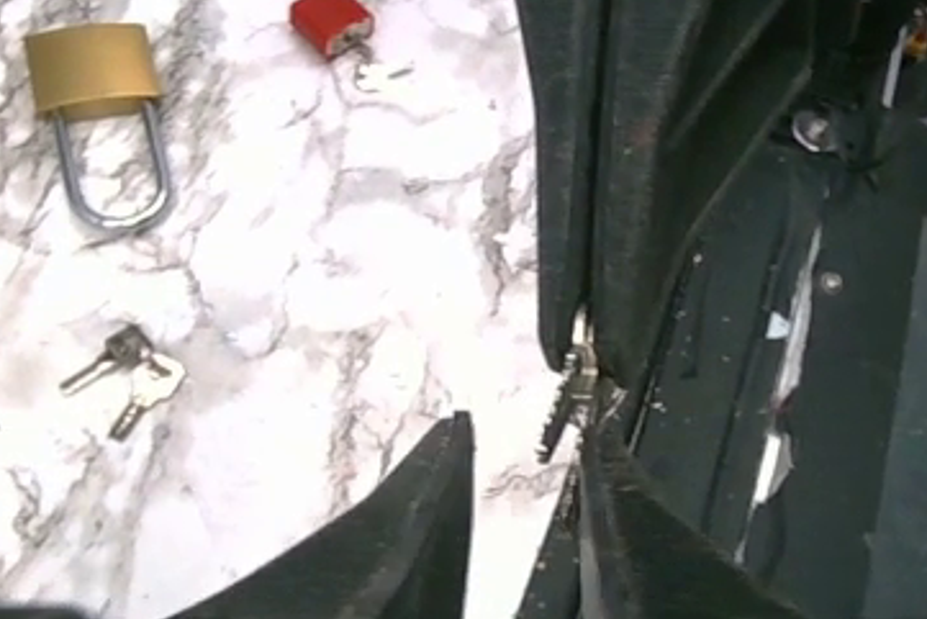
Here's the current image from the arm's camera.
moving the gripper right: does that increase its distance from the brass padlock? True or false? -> true
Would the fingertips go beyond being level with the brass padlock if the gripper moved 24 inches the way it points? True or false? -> true
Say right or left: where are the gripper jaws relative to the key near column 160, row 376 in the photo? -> right
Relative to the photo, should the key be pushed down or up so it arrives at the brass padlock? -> up
